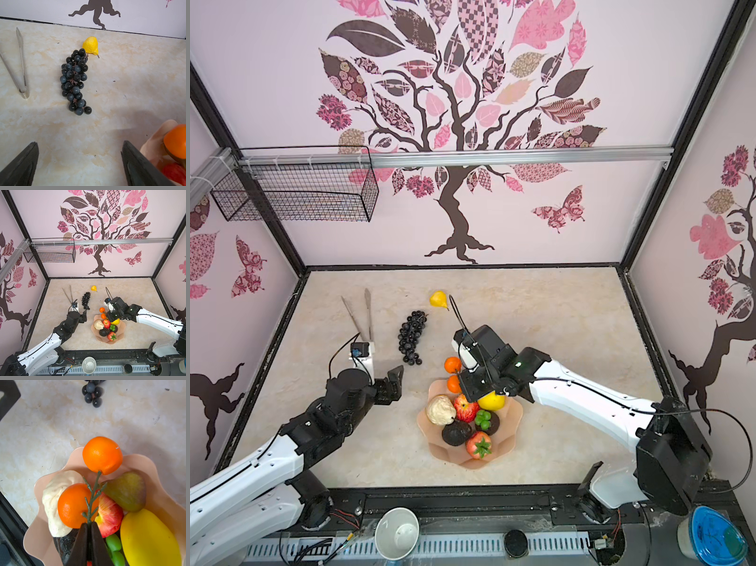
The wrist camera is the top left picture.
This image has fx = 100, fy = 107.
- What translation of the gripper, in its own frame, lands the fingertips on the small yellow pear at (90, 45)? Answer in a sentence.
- You'd move 1.6 inches right, 2.1 inches up and 12.1 inches forward.
